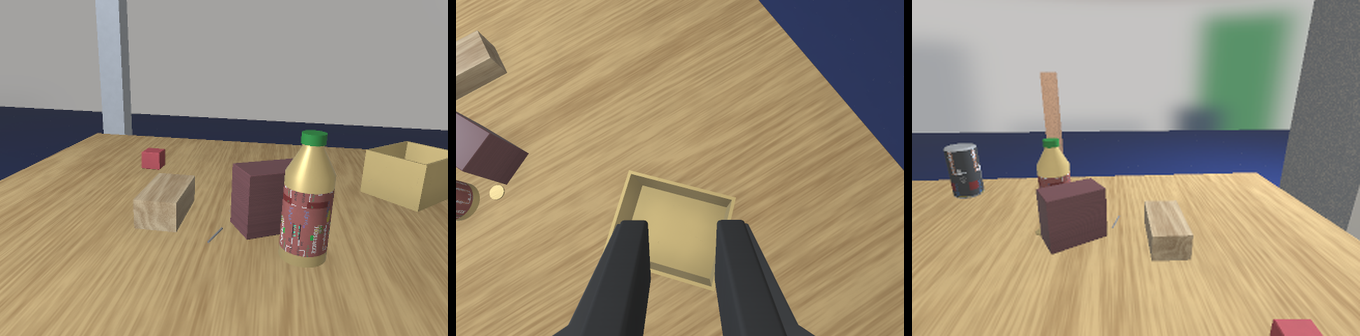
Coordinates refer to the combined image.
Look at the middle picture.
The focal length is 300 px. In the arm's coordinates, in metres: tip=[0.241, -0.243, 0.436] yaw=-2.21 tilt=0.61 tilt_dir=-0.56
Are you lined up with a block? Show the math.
Block: at (485, 151)
Where the gripper would land if it went straight down: (696, 245)
Gap right in the image ≈ -0.289 m
Gap up in the image ≈ 0.125 m
Image right, in the arm's axes = (cos(yaw), sin(yaw)) = (cos(-2.21), sin(-2.21)) = (-0.597, -0.803)
Image up, in the arm's axes = (-sin(yaw), cos(yaw)) = (0.803, -0.597)
Move = gap right × image right + gap up × image up = -0.289 × (-0.597, -0.803) + 0.125 × (0.803, -0.597) = (0.273, 0.157) m
Target = tip + move = (0.241, -0.243) + (0.273, 0.157) = (0.514, -0.086) m
Length of the move = √(0.273² + 0.157²) = 0.315 m
Lined up (within 0.02 m)? 0.315 ≥ 0.02, so no
